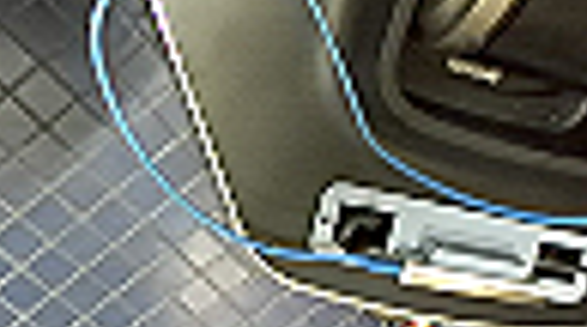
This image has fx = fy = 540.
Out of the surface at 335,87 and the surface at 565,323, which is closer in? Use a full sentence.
The nearer to the camera, of the surface at 335,87 and the surface at 565,323, is the surface at 335,87.

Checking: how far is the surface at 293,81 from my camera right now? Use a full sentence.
Seen from the camera, the surface at 293,81 lies at a depth of 34.9 centimetres.

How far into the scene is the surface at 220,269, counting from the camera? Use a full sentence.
Seen from the camera, the surface at 220,269 lies at a depth of 75.3 centimetres.

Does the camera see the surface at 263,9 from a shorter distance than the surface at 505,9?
nope

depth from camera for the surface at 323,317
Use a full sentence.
The estimated depth of the surface at 323,317 from the camera is 80.3 centimetres.

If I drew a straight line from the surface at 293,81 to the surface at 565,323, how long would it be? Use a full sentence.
The surface at 565,323 lies at a distance from the surface at 293,81 of about 28.5 centimetres.

